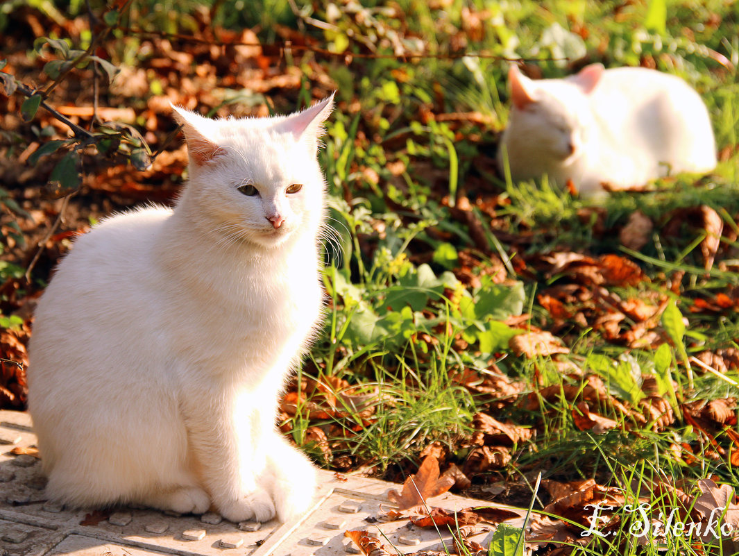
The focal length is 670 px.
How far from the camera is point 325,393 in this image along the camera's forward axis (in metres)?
2.51

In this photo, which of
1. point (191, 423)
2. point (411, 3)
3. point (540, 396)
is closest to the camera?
point (191, 423)

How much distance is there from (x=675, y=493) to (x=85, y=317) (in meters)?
1.71

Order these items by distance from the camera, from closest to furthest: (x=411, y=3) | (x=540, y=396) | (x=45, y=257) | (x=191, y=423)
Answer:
(x=191, y=423), (x=540, y=396), (x=45, y=257), (x=411, y=3)

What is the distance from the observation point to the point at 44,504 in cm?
196

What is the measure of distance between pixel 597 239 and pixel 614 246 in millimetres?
106

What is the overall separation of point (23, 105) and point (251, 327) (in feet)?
3.21

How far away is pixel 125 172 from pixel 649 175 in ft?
10.6

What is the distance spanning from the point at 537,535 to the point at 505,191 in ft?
8.82

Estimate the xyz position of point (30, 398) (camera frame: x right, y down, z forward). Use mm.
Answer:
(-1011, 360, 2004)

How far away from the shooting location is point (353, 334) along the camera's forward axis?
262 centimetres

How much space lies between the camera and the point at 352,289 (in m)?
2.75

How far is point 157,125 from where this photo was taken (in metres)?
4.16

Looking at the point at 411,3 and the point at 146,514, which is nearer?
the point at 146,514

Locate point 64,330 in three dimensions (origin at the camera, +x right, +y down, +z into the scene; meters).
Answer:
(-0.87, 0.15, 1.92)

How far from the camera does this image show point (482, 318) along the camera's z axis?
2.78 meters

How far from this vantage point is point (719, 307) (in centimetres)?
311

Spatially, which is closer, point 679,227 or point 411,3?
point 679,227

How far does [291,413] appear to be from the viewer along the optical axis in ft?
8.13

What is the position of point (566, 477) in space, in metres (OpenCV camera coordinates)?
(0.65, 0.65, 2.21)

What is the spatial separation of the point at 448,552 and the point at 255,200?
1.07m

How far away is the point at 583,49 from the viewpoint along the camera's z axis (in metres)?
5.29

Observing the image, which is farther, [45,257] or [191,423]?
[45,257]
